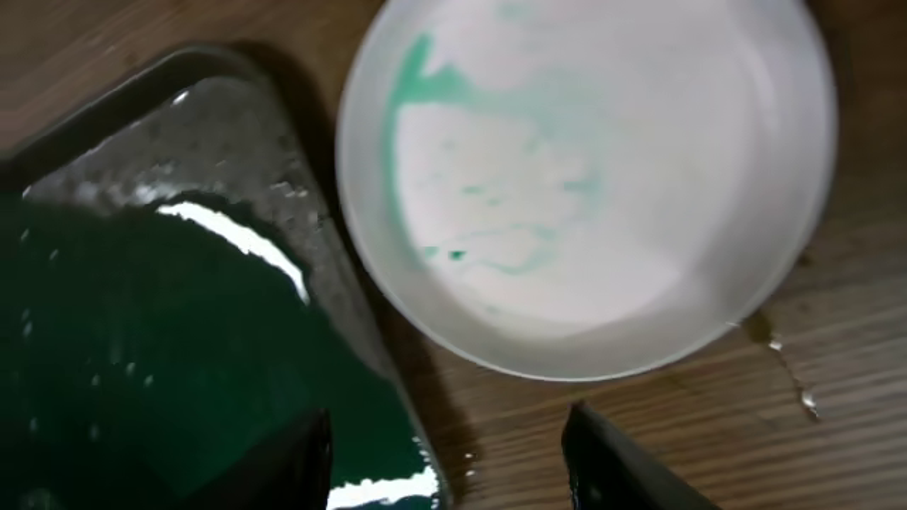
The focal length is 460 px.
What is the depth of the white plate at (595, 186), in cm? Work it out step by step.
Real size: about 19.5 cm
Opposite edges: (340, 191), (828, 191)
Size in the image = 828 - 340 = 488 px
Depth = focal length * real size / size in the image = 460 * 19.5 / 488 = 18.4 cm
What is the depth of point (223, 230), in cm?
24.9
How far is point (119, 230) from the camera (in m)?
0.262
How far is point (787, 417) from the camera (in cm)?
20.9
